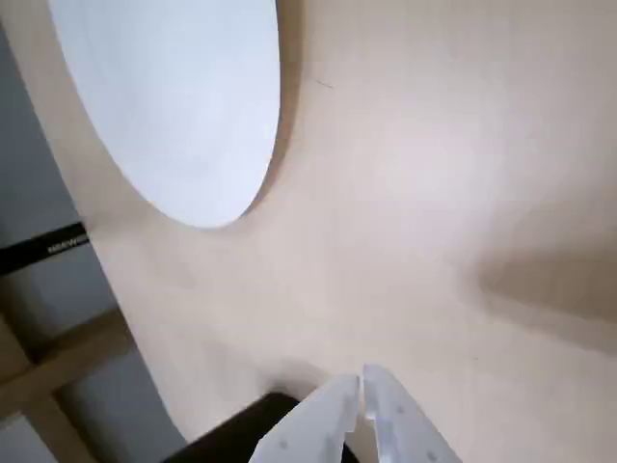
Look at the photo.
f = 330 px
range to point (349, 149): 4.1 inches.
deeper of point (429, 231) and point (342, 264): Point (342, 264).
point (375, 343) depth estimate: 5.2 inches.
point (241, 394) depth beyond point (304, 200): 4.4 inches.
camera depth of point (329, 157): 4.3 inches.
